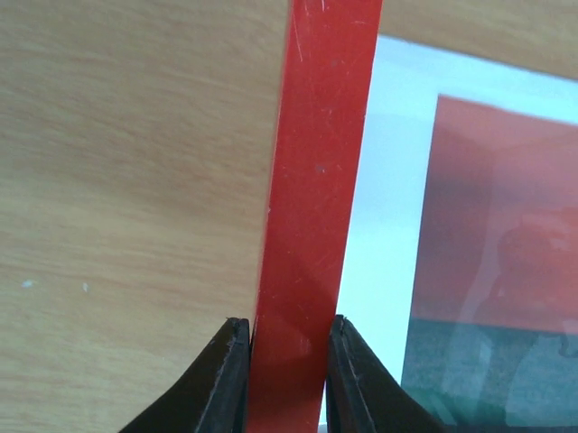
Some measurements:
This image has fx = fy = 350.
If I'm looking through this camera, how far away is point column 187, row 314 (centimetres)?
about 17.8 centimeters
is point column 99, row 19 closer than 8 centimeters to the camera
no
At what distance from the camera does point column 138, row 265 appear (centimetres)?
about 17.6 centimeters
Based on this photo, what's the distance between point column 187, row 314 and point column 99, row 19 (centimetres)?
about 15.5 centimeters
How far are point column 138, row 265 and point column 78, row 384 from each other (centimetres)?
about 6.4 centimeters
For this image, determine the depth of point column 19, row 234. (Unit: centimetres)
about 16.8 centimeters
